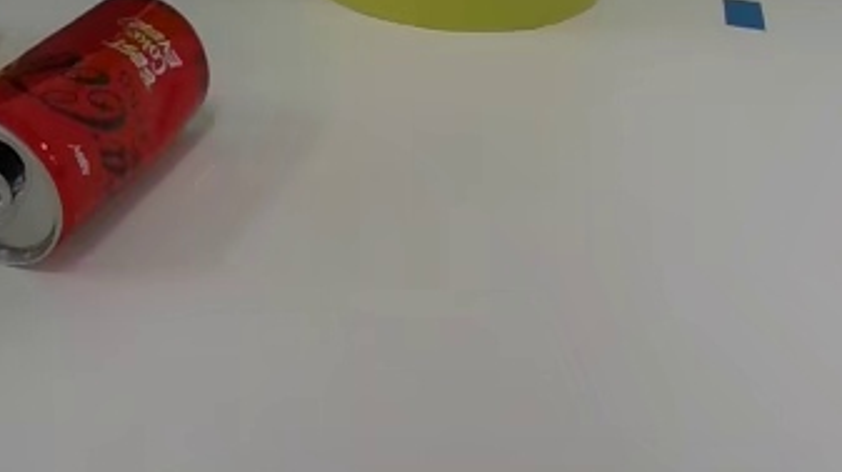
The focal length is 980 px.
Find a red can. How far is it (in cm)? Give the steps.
Location: (36, 151)
Edge pixels: (13, 63), (122, 187)
Size in pixels = √((122 - 13)² + (187 - 63)²) = 165 px
Real size ≈ 5.0 cm
Depth = focal length · real size / size in pixels = 980 · 5.0 / 165 = 29.7 cm
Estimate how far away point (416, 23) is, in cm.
46.5
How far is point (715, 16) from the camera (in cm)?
49.3
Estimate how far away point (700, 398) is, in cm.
27.2
